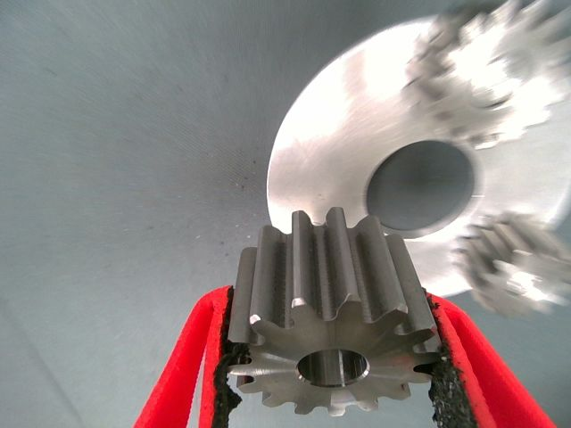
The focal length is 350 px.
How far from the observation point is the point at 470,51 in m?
0.121

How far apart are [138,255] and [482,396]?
16.7 cm

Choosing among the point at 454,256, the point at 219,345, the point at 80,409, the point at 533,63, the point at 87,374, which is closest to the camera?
the point at 219,345

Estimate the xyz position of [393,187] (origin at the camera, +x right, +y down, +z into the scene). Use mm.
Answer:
(47, -14, 159)

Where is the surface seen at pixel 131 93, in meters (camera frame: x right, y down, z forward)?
(-0.064, -0.050, 0.138)

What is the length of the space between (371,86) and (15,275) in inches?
8.24

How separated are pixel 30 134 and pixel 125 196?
45 mm

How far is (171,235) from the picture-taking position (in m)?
0.176

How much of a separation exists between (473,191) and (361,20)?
0.293 feet

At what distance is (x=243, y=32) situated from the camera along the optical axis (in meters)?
0.127

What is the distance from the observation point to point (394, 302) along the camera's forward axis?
0.225ft

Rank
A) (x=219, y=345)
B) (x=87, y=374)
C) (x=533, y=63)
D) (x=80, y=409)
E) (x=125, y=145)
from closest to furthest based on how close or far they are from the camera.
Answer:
(x=219, y=345), (x=533, y=63), (x=125, y=145), (x=87, y=374), (x=80, y=409)

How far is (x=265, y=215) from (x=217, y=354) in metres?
0.103

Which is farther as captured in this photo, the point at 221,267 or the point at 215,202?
the point at 221,267

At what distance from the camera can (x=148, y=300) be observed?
0.663 feet

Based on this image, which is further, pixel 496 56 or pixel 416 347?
pixel 496 56

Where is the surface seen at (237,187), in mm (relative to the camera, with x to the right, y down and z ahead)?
(-25, -14, 160)

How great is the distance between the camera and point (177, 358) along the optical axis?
0.068m

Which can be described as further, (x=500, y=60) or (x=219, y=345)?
(x=500, y=60)

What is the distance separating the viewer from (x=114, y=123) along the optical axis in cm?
14.4

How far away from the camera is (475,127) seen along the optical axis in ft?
0.455

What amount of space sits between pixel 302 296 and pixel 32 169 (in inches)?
6.00

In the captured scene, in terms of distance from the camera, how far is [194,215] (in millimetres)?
169
